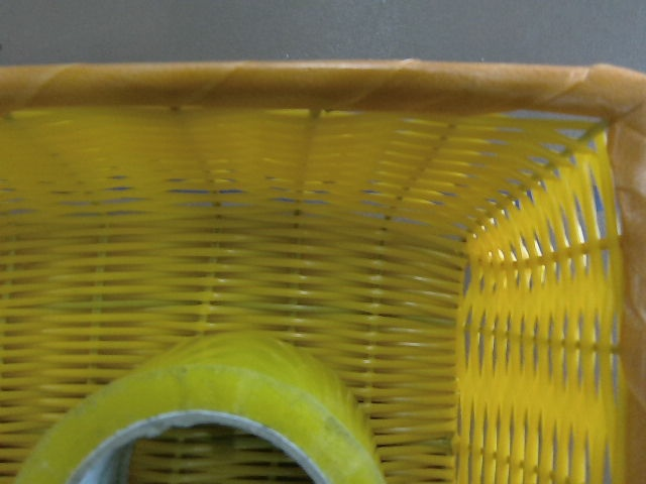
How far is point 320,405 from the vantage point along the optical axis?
0.125 metres

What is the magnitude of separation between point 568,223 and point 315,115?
82 mm

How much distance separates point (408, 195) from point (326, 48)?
0.247 feet

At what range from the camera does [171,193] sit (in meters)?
0.169

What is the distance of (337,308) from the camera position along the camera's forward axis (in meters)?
0.175

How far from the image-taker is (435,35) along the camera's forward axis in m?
0.192

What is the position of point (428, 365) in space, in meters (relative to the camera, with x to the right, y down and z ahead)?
(0.039, 0.047, 0.174)

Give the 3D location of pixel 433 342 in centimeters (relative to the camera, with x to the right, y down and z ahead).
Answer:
(4.1, 3.8, 17.5)

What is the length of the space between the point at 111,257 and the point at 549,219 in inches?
6.04

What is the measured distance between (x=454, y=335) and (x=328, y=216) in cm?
6.5

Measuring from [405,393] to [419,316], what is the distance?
0.029 metres

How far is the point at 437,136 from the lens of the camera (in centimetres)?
13.6

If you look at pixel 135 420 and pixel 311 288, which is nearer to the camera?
pixel 135 420

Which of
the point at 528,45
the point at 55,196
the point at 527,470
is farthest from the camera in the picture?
the point at 528,45

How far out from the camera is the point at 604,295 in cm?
12.9

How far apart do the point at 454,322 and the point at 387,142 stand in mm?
75

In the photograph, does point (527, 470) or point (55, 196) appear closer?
point (527, 470)

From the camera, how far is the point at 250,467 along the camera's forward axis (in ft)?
0.558

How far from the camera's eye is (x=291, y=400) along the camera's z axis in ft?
0.405

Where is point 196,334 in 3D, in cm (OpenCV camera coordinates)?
(-4.7, 3.5, 17.3)

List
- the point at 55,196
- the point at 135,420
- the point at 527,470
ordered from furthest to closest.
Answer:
the point at 55,196, the point at 527,470, the point at 135,420

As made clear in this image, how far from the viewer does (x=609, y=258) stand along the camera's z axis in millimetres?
129
